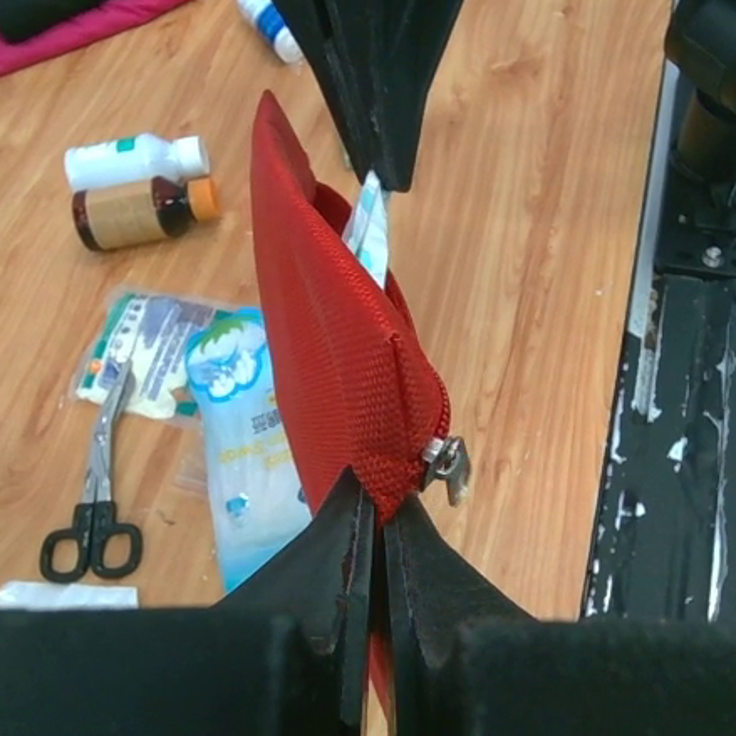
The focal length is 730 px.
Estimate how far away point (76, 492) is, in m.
0.453
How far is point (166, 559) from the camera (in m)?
0.427
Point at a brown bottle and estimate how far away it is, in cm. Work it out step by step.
Location: (138, 212)
Opposite edges: (76, 223), (216, 199)
Size in the image = √((216 - 76)² + (223 - 199)²) = 142 px
Physical size ≈ 10.0 cm
Distance = focal length · physical size / size in the image = 730 · 10.0 / 142 = 51.4 cm
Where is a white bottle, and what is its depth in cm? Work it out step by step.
Location: (133, 160)
Opposite edges: (64, 165), (206, 154)
Size in the image = √((206 - 64)² + (165 - 154)²) = 142 px
Physical size ≈ 10.4 cm
Distance = focal length · physical size / size in the image = 730 · 10.4 / 142 = 53.5 cm
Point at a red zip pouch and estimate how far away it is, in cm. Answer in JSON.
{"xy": [364, 404], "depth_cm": 12.9}
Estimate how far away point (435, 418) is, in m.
0.122
